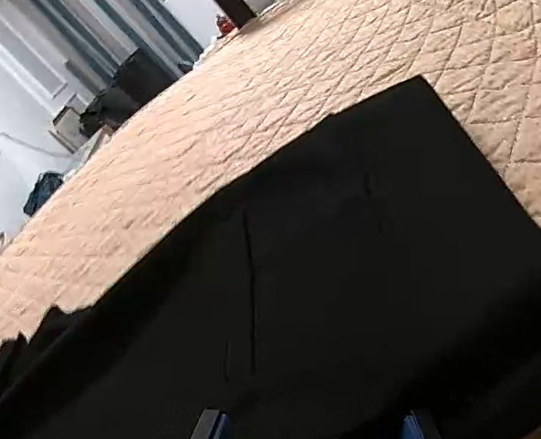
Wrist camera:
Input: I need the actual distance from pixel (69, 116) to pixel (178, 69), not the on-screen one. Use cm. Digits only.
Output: 116.0
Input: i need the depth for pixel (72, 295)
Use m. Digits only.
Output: 0.391
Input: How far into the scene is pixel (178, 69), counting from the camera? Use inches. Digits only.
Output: 167.4
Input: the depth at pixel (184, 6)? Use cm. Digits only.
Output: 404.6
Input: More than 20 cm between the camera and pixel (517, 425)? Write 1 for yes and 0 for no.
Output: 0
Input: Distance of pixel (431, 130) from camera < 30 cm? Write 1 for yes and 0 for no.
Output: 1
